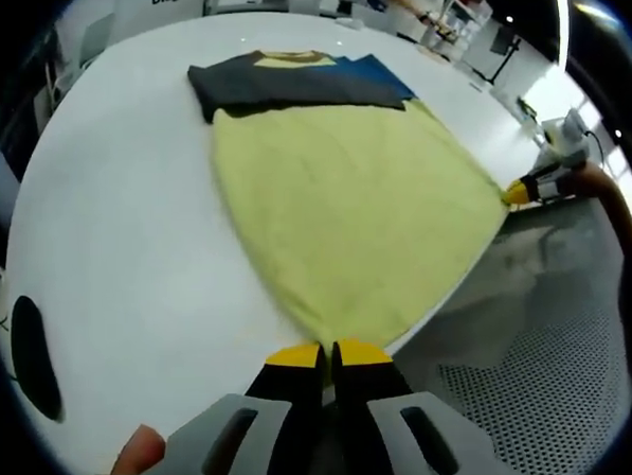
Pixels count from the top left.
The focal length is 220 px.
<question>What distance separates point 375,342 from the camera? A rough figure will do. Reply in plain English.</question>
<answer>Measured from the camera, point 375,342 is 5in away.</answer>
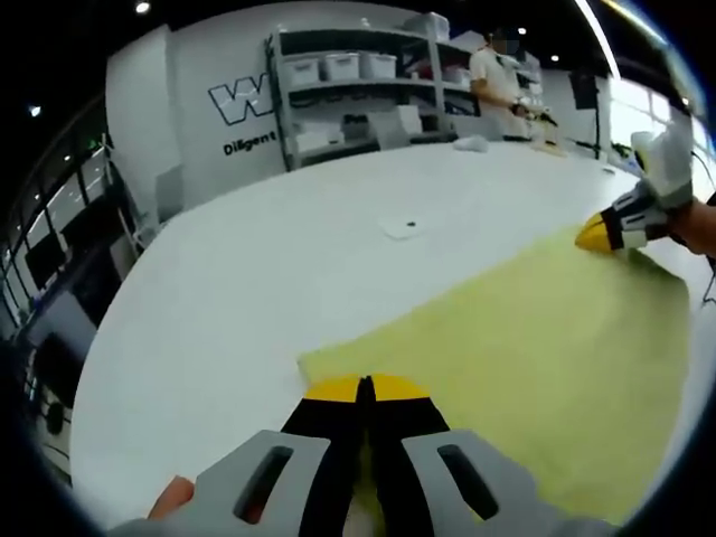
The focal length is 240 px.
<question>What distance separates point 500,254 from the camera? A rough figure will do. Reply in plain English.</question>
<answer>Measured from the camera, point 500,254 is 8in away.</answer>
